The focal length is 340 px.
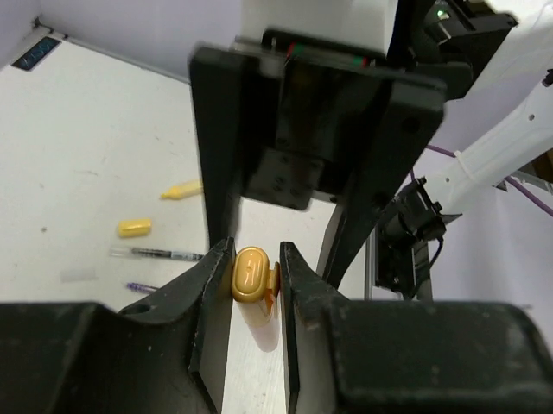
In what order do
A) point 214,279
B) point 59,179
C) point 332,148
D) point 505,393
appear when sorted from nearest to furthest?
point 505,393
point 214,279
point 332,148
point 59,179

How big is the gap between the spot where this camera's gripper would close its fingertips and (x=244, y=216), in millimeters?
415

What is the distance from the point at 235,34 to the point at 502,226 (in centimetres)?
69.0

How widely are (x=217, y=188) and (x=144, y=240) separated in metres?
0.384

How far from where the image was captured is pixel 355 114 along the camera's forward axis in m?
0.137

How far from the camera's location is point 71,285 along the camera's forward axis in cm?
43.3

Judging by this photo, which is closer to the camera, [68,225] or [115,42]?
[68,225]

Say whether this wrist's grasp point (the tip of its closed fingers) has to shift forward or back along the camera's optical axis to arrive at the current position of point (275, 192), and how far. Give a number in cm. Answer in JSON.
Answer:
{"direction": "forward", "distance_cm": 4.3}

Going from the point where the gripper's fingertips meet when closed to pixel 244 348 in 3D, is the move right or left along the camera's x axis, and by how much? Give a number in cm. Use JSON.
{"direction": "left", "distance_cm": 2.8}

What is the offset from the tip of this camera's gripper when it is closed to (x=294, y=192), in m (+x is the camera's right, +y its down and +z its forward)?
(0.019, -0.026, 0.040)

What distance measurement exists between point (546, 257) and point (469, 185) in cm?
44.4

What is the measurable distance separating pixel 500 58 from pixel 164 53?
65.7cm

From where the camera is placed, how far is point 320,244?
577 mm

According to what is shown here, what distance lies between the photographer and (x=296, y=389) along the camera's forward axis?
7.5 cm

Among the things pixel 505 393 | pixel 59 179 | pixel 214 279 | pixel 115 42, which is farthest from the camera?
pixel 115 42

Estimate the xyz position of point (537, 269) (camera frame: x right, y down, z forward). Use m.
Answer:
(0.551, 0.122, 0.692)

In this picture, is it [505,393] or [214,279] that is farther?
[214,279]

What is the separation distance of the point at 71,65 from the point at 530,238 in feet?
3.313

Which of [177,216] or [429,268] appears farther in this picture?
[429,268]

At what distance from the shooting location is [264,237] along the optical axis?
0.552 m

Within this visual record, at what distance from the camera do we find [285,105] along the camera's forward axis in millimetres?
140

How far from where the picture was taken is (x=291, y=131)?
0.150m

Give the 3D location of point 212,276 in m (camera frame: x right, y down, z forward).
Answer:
(-0.017, 0.020, 0.101)

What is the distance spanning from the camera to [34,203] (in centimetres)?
47.5

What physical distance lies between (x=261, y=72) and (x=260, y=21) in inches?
0.72

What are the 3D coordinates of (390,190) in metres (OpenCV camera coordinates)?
(0.049, -0.008, 0.138)

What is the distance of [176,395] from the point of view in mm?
67
